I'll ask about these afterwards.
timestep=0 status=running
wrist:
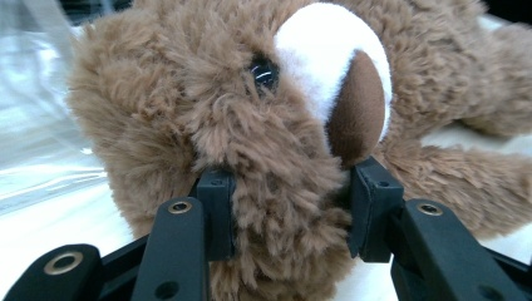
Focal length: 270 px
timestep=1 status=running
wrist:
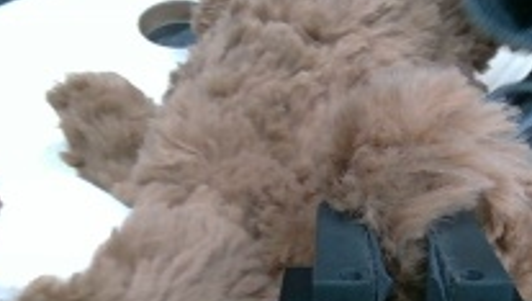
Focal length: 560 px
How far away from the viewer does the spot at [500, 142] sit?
about 106 millimetres

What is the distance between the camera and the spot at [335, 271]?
about 82 millimetres

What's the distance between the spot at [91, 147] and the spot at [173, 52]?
about 117 millimetres

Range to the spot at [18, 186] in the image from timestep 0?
about 163 millimetres

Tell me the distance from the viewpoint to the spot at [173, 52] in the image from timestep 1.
about 350 millimetres

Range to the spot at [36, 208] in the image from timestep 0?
about 155 millimetres

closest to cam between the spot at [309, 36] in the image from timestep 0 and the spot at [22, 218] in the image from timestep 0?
the spot at [309, 36] in the image from timestep 0

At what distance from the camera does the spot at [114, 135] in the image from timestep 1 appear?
about 246 millimetres

